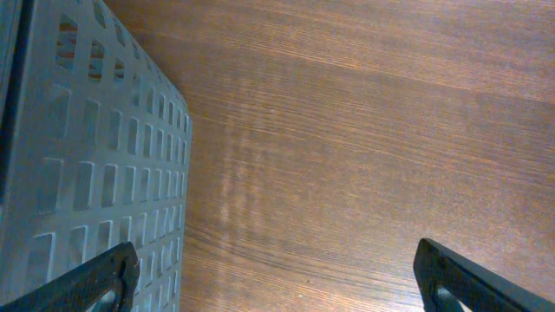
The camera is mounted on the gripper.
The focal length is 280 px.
jaws-to-grey perforated bin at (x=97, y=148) translation	Left 11 cm, up 0 cm, forward 8 cm.
